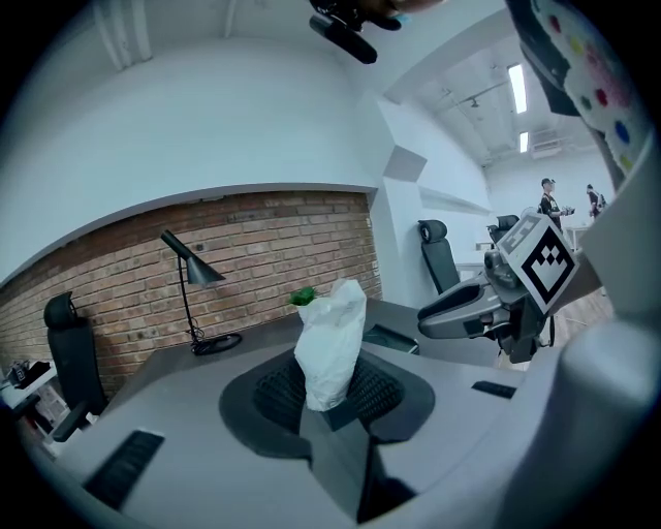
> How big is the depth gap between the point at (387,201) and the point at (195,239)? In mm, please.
Roughly 323mm.
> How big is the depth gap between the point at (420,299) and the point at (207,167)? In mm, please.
Roughly 550mm.
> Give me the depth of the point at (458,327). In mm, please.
Roughly 139mm.
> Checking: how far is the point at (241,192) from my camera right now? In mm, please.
Roughly 675mm.
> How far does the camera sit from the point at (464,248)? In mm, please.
Roughly 2138mm.
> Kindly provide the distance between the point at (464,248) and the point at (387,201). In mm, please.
Roughly 2242mm.
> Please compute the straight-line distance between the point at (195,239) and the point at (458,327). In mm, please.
Roughly 953mm.
